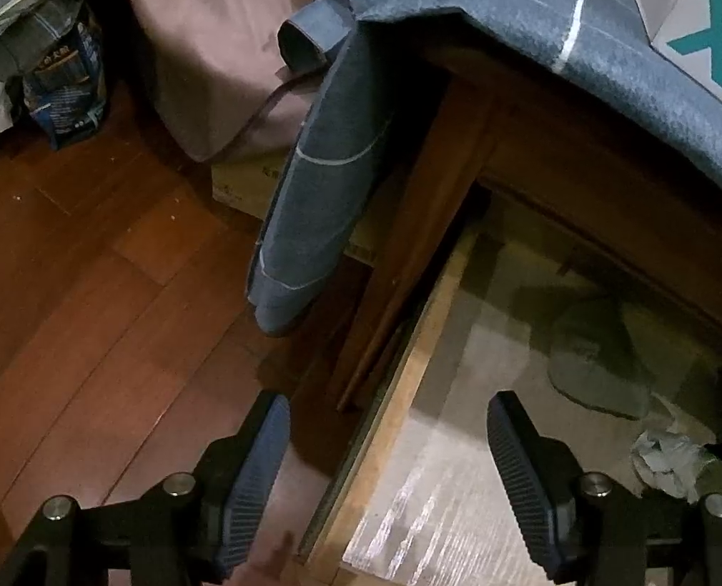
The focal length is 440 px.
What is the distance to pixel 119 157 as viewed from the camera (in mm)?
651

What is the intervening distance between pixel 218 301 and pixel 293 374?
14.1cm

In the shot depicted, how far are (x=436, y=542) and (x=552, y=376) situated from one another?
0.470ft

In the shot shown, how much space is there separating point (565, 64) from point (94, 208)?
2.277ft

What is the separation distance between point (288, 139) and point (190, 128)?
192mm

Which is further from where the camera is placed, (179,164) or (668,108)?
(179,164)

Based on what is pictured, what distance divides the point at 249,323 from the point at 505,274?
1.129 feet

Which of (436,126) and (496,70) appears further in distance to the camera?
(436,126)

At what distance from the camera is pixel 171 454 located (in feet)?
1.49

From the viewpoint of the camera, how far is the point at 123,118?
2.294 feet

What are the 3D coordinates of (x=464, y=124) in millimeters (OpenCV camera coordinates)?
(42, -69, 169)

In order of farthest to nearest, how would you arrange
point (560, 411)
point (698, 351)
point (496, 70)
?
point (698, 351), point (560, 411), point (496, 70)

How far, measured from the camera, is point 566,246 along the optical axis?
0.32 metres

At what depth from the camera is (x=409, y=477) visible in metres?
0.25

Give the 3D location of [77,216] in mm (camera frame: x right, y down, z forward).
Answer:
(-447, -114, 579)

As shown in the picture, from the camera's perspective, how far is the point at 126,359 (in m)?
0.49

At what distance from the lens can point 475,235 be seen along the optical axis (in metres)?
0.26

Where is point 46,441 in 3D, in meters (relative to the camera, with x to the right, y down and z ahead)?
(-0.391, 0.185, 0.419)

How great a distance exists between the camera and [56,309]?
503 mm

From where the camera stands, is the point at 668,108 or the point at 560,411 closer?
the point at 668,108

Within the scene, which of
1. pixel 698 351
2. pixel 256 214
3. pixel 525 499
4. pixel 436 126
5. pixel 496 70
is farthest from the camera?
pixel 256 214

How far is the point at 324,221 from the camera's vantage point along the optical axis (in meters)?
0.21

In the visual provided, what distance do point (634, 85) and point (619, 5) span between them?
0.13m
